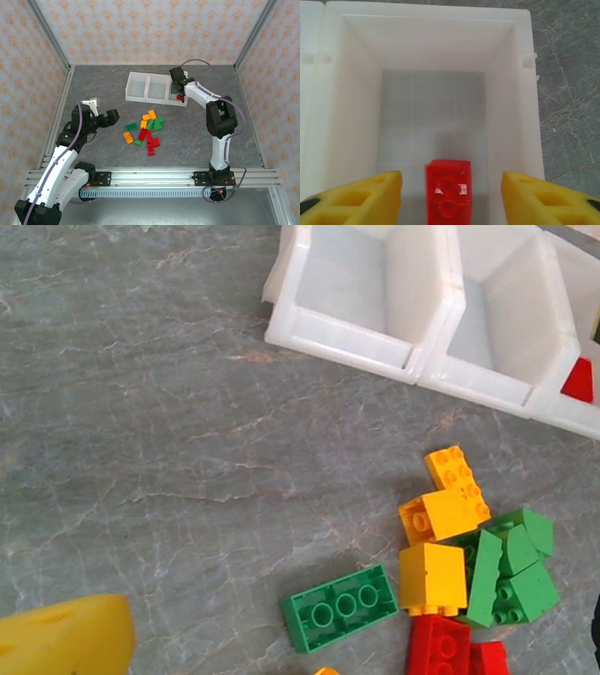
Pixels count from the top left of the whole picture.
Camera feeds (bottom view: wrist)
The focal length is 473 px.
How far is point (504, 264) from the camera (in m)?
0.461
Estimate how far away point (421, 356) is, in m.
0.350
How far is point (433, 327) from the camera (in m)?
0.342
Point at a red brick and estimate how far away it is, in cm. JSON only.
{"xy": [438, 670], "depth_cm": 29.1}
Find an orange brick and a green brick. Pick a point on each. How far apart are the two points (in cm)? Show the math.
Orange brick: at (433, 577), depth: about 29.7 cm
Green brick: at (339, 607), depth: about 28.3 cm
Gap in the image plane: about 6.0 cm
Depth gap = 29.7 - 28.3 = 1.4 cm
Straight-line distance = sqrt(gap in the image plane^2 + depth gap^2) = sqrt(6.0^2 + 1.4^2) = 6.2 cm
